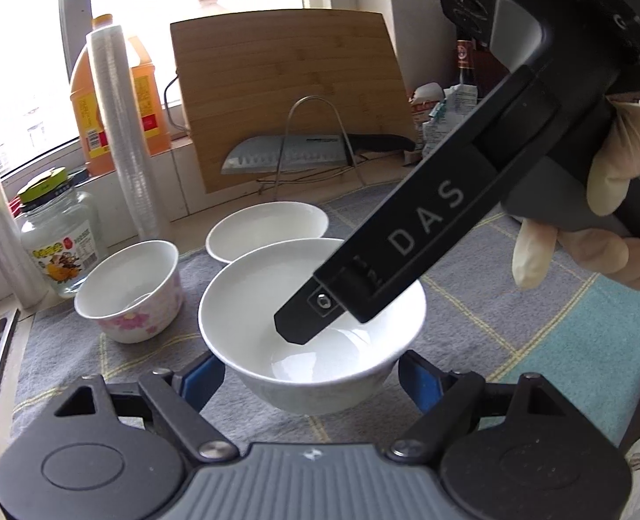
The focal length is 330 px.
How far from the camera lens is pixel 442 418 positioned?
0.07m

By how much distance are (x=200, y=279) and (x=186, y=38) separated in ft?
1.04

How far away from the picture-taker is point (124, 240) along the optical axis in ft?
1.41

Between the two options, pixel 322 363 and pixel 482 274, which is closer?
pixel 322 363

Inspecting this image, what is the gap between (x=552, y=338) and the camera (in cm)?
21.3

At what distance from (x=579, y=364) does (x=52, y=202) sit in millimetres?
536

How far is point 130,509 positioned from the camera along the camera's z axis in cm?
3.6

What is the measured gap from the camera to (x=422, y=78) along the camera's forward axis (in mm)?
572

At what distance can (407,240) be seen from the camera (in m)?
0.07

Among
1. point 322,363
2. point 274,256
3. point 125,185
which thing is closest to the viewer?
point 322,363

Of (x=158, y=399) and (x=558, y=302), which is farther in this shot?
(x=558, y=302)

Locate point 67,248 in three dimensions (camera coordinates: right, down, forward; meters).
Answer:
(-0.289, -0.017, 0.294)

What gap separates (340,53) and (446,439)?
511mm

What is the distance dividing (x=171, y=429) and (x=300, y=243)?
0.14 m

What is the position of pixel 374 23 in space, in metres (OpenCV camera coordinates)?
(0.092, -0.401, 0.442)

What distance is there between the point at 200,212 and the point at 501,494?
504mm

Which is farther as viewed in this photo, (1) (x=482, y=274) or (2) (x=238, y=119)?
(2) (x=238, y=119)

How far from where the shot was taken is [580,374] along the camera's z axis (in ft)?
0.58

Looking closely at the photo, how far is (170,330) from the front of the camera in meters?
0.26

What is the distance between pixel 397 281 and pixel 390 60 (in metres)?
0.54

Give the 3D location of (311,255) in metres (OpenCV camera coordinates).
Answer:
(-0.005, -0.002, 0.194)

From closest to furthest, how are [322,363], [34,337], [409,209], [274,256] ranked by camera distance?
[409,209], [322,363], [274,256], [34,337]

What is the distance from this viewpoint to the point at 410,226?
64 mm
